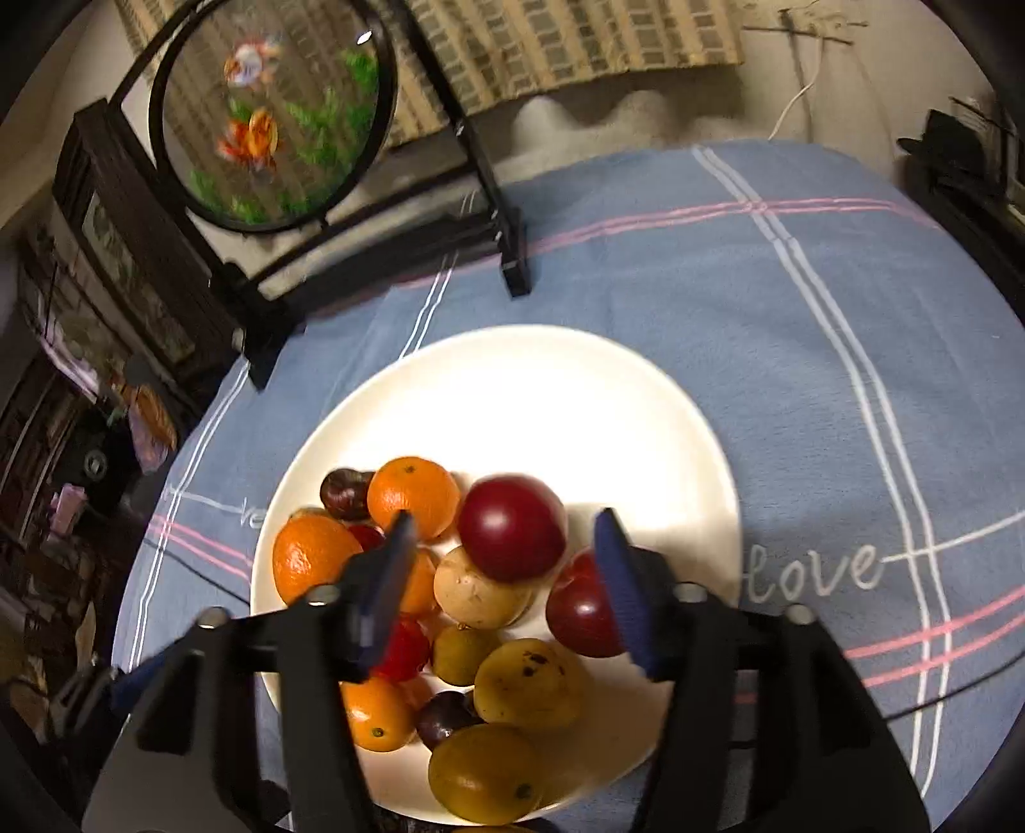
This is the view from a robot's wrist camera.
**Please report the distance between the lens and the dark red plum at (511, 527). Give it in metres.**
About 0.124 m.

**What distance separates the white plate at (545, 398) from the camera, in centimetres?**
I'd estimate 21.1 cm.

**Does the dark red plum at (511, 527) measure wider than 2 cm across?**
yes

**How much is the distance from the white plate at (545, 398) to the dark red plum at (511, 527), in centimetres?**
10.1 cm

